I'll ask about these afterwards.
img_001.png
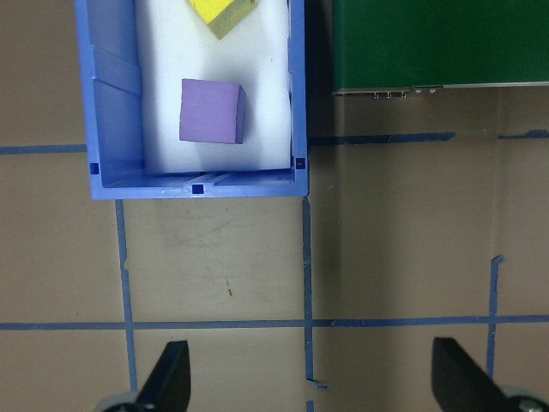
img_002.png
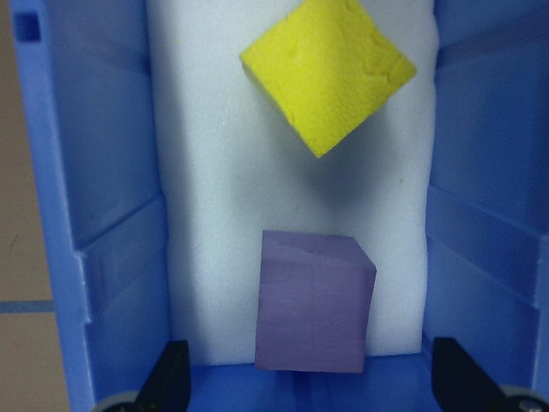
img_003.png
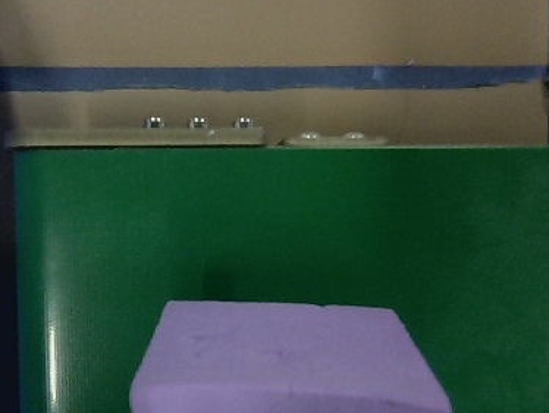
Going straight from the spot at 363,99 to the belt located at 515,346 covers 11.9 cm.
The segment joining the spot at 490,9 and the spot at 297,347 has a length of 20.5 cm.
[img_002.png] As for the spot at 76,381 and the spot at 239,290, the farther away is the spot at 239,290.
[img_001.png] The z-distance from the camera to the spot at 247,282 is 52.6 cm.
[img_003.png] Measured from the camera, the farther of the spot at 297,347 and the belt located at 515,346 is the belt located at 515,346.
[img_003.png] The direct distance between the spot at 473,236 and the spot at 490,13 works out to 11.9 cm.
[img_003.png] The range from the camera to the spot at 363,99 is 28.8 cm.
